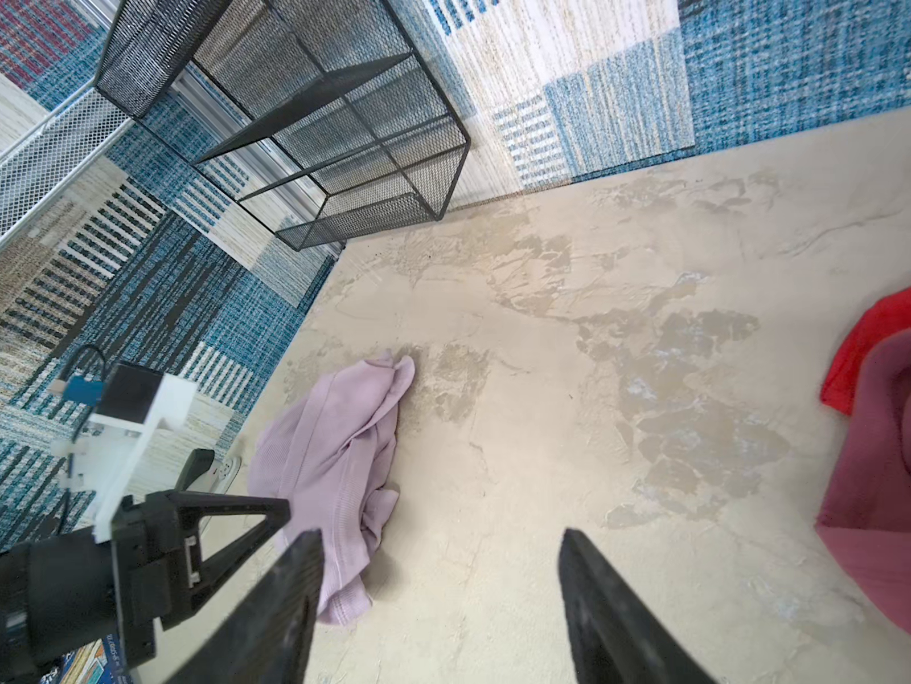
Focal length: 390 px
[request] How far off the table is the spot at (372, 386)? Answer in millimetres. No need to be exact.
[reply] Its height is 43 millimeters.
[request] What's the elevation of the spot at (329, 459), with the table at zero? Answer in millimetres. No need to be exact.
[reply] Its height is 54 millimeters.
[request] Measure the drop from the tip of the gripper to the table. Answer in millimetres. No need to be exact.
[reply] The tips are 207 millimeters up.
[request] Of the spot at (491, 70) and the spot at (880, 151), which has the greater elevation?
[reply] The spot at (491, 70) is higher.
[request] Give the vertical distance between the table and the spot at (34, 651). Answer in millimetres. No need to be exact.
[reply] Its height is 208 millimeters.
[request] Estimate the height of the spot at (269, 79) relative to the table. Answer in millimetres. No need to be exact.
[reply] It's 260 millimeters up.
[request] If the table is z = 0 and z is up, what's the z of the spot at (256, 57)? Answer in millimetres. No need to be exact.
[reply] Its height is 285 millimeters.
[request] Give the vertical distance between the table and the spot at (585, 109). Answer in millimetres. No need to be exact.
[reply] It's 63 millimeters up.
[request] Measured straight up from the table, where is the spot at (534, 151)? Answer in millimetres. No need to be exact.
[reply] Its height is 37 millimeters.
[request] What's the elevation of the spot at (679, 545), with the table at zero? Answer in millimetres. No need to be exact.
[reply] It's 0 millimeters up.
